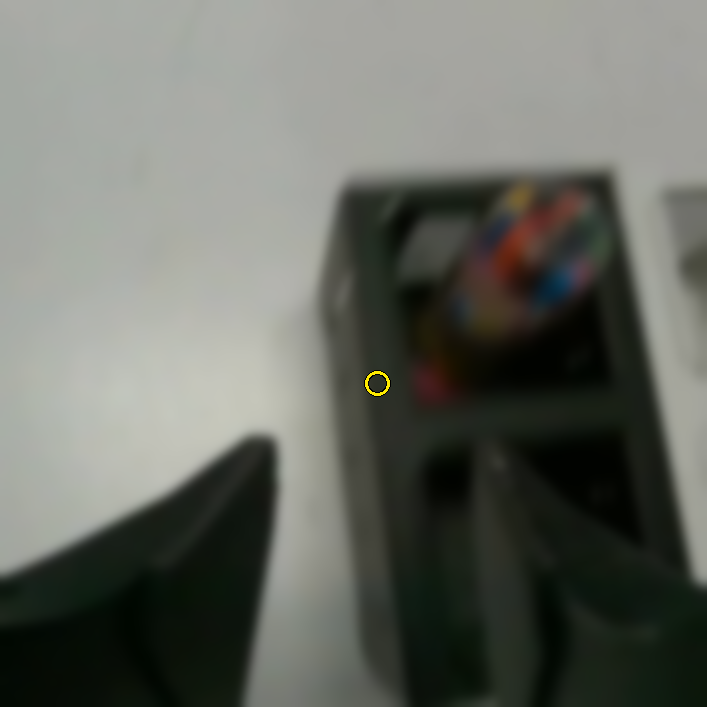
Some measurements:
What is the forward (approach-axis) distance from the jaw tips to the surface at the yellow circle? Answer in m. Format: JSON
{"estimate_m": 0.076}
